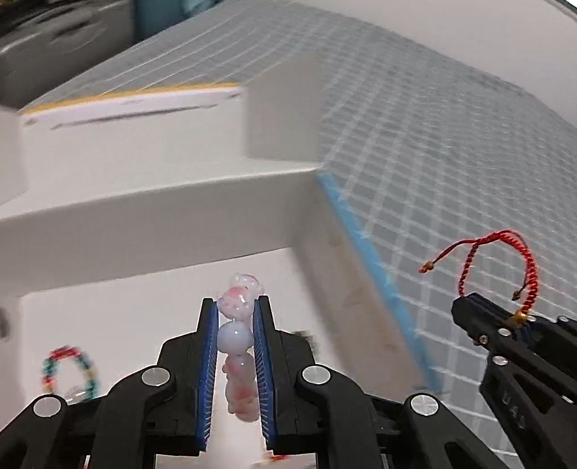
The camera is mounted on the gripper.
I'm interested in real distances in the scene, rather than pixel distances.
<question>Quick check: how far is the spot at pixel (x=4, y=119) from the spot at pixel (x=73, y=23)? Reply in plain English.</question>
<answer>~0.521 m</answer>
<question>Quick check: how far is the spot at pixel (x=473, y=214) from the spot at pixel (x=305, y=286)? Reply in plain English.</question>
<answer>~0.369 m</answer>
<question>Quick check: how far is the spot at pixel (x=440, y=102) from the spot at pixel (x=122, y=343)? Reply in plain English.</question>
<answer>~0.930 m</answer>
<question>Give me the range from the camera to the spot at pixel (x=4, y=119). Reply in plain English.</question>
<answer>Around 0.315 m.</answer>
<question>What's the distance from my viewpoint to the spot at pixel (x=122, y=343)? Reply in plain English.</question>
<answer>It's about 0.302 m away.</answer>
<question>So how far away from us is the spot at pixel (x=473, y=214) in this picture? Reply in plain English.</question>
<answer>Roughly 0.564 m from the viewpoint.</answer>
